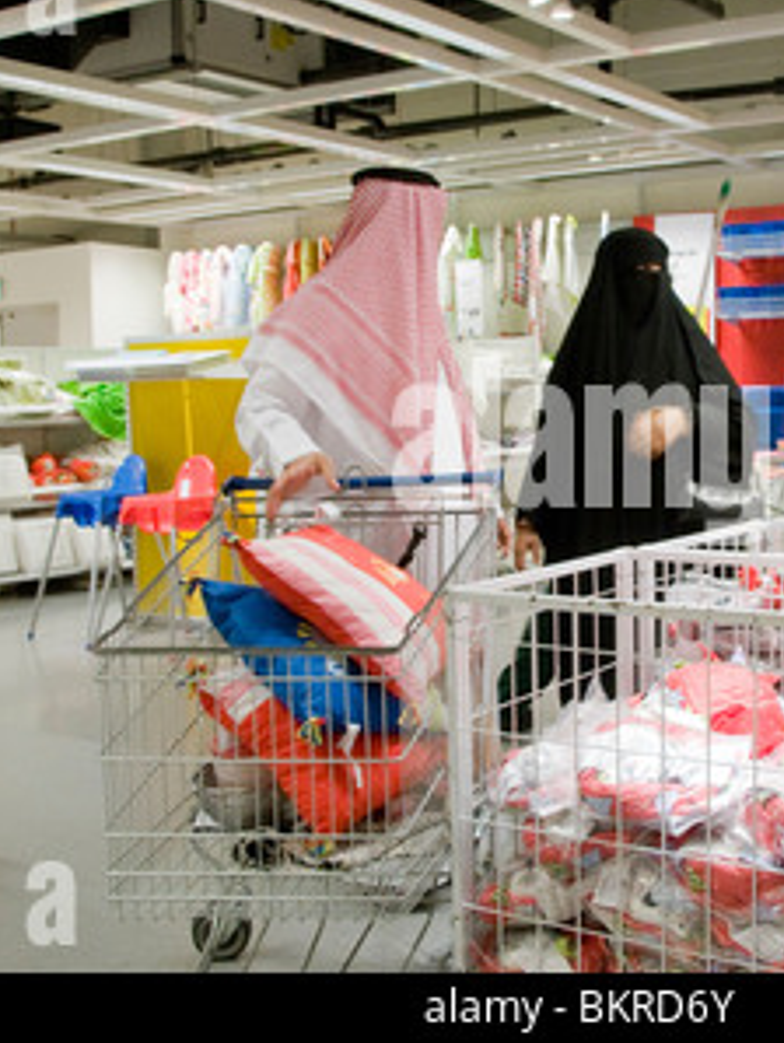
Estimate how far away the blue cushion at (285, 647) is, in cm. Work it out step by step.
Edges: (193, 582), (382, 734)
Actual size ≈ 37.4 cm
Size in the image = √((382 - 193)² + (734 - 582)²) = 243 px
Focal length ≈ 1270 px
Depth = focal length × actual size / size in the image = 1270 × 37.4 / 243 = 195.5 cm
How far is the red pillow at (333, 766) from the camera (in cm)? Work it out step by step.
Edges: (193, 684), (436, 769)
Actual size ≈ 39.9 cm
Size in the image = √((436 - 193)² + (769 - 684)²) = 257 px
Depth = focal length × actual size / size in the image = 1270 × 39.9 / 257 = 197.2 cm
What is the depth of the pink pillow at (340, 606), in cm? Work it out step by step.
Edges: (239, 539), (427, 692)
Actual size ≈ 38.0 cm
Size in the image = √((427 - 239)² + (692 - 539)²) = 242 px
Depth = focal length × actual size / size in the image = 1270 × 38.0 / 242 = 199.4 cm
